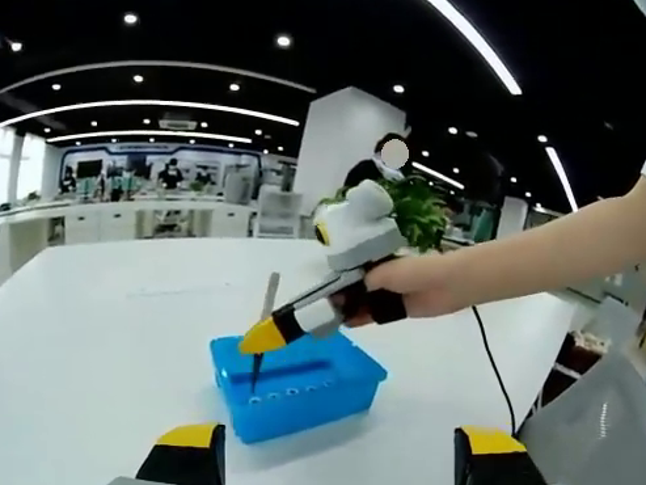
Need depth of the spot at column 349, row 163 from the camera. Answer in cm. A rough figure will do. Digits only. 329
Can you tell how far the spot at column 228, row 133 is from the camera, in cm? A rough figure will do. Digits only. 470
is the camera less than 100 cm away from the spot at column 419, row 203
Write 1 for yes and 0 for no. 1
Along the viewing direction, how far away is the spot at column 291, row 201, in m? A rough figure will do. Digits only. 3.08
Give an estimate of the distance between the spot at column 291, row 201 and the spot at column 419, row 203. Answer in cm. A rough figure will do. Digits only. 243
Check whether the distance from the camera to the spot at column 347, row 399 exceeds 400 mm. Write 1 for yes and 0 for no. 0
